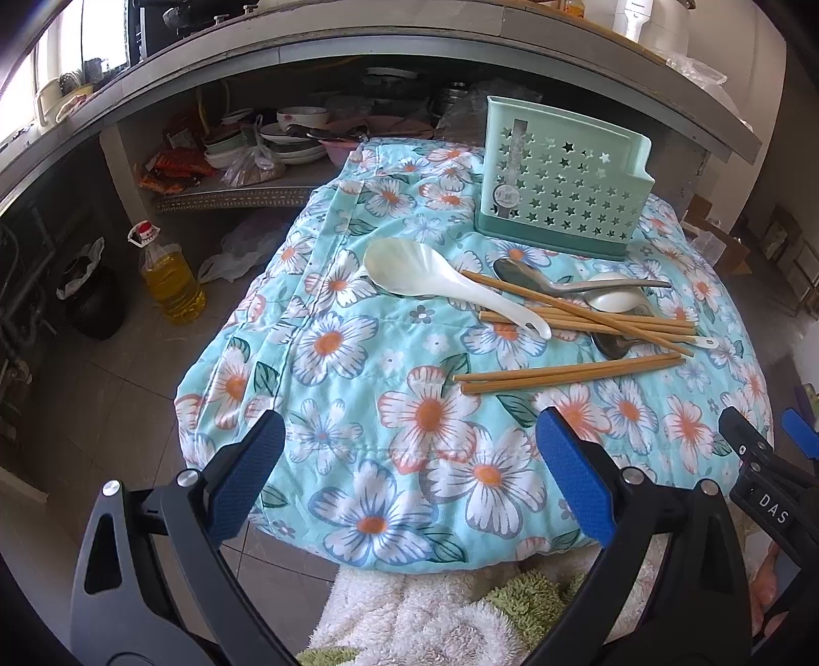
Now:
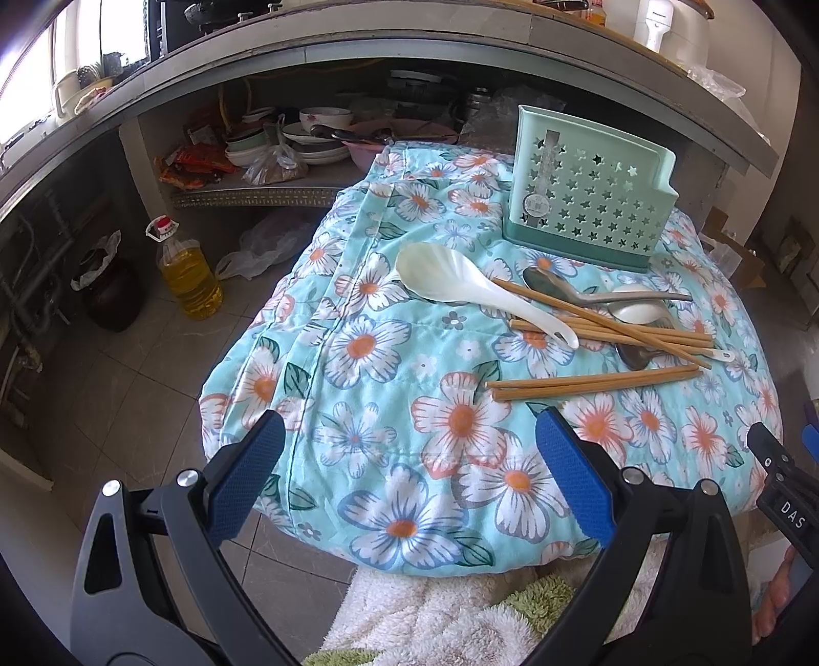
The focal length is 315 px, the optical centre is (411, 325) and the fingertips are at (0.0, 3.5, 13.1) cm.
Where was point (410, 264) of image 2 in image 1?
[378, 259]
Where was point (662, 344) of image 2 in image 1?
[641, 332]
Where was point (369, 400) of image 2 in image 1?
[336, 397]
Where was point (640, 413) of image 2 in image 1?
[618, 403]
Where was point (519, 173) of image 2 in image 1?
[488, 165]
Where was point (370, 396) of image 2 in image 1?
[337, 392]
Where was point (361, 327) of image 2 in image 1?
[328, 323]
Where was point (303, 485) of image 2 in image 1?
[274, 483]
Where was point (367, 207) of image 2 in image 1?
[337, 204]
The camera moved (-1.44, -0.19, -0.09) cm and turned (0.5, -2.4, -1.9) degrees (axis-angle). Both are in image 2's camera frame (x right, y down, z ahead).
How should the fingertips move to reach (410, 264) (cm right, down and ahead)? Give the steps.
Same point in image 1: (378, 259)
Lens distortion: small
Corrected for the turn = (378, 259) rotated by (-0.5, 2.4, 1.9) degrees = (393, 261)
Parallax in x = 393 - 410 = -17 px
Pixels from centre = 393 - 411 = -18 px
Depth = (focal length * move right - pixels from centre * move ahead) / parallax = (315 * (-1.44) - (-18) * (-0.09)) / (-17) = (-453.6 - 1.62) / (-17) = -455.22 / (-17) = 26.8 cm
Right of the camera = (x - centre x) * depth / focal length = (410 - 411) * 26.8 / 315 = -0.1 cm
Down from the camera = (y - centre y) * depth / focal length = (264 - 325) * 26.8 / 315 = -5.2 cm
From the fingertips = (right, down, depth) - fingertips = (-0.1, -5.2, 26.8) - (0.0, 3.5, 13.1) = (-0.1, -8.7, 13.7) cm
Between the fingers? no
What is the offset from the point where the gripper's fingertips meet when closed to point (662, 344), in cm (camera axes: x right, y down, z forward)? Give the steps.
Same point in image 1: (641, 332)
Lens distortion: too large to triangulate
Depth ~ 21.1 cm
Right of the camera ~ 22.0 cm
Down from the camera ~ 1.6 cm
From the fingertips = (right, down, depth) - fingertips = (22.0, 1.6, 21.1) - (0.0, 3.5, 13.1) = (22.0, -1.9, 8.0) cm
Between the fingers? no
